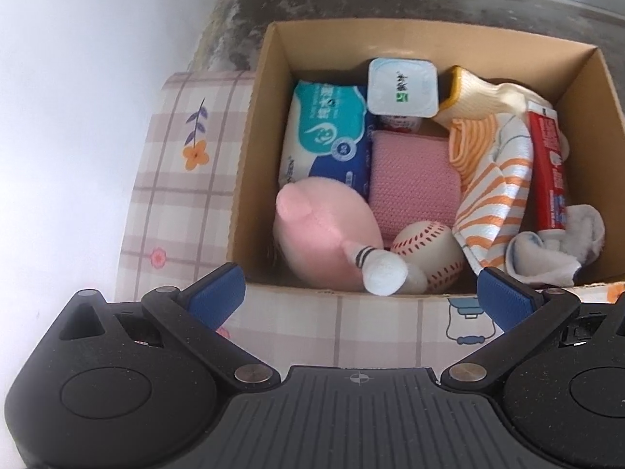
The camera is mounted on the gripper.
### How much is the width of the pink plush toy at 326,230, in centimeters?
8.3 cm

### For this photo, is the pink plush toy at 326,230 or the cardboard box at 326,51 closer to the camera?
The pink plush toy

### Any idea how far the wipes pack at 329,129 is from the pink plush toy at 326,230, in centimeters?
10.9 cm

